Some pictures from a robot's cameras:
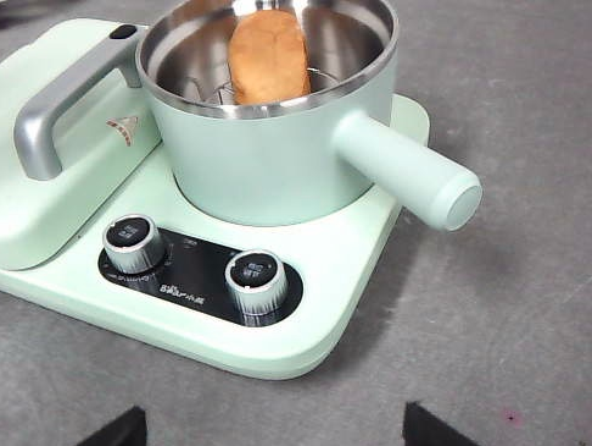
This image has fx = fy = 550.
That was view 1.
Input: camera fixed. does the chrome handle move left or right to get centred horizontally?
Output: right
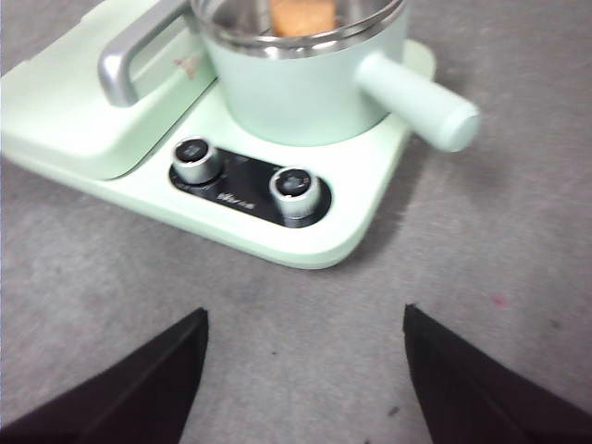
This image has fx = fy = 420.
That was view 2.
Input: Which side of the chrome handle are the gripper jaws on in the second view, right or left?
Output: right
